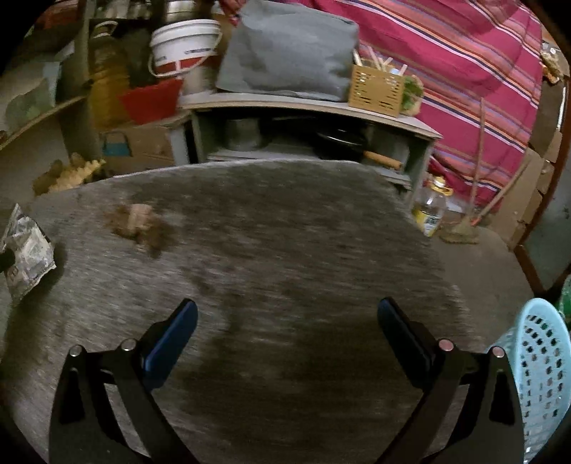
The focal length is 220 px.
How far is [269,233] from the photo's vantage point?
0.694 feet

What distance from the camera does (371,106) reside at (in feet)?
1.67

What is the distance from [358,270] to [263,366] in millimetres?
110

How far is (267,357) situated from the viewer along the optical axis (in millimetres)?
127

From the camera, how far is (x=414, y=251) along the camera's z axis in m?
0.20

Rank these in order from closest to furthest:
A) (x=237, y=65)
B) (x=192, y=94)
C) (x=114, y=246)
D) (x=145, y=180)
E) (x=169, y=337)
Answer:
(x=169, y=337) → (x=114, y=246) → (x=145, y=180) → (x=237, y=65) → (x=192, y=94)

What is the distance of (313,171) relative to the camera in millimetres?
297

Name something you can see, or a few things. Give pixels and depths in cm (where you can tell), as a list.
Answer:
- light blue perforated basket (539, 368)
- low shelf (303, 107): 51.1 cm
- grey bag (289, 50): 47.4 cm
- yellow box (377, 89): 47.3 cm
- bottle (432, 207): 82.1 cm

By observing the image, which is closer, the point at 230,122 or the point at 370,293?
the point at 370,293

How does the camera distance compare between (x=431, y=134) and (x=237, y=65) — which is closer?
(x=431, y=134)

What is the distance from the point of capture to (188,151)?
631 mm

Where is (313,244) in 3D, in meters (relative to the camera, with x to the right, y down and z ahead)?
(0.025, 0.009, 0.202)

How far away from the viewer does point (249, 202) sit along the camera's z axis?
24.6 cm

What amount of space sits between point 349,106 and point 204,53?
0.58 metres

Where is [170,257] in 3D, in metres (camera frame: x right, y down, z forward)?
(-0.108, 0.022, 0.184)

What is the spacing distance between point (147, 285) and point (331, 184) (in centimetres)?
23.8

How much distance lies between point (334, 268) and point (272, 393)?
11.1cm

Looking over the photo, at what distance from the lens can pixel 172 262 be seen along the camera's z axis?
0.18 meters
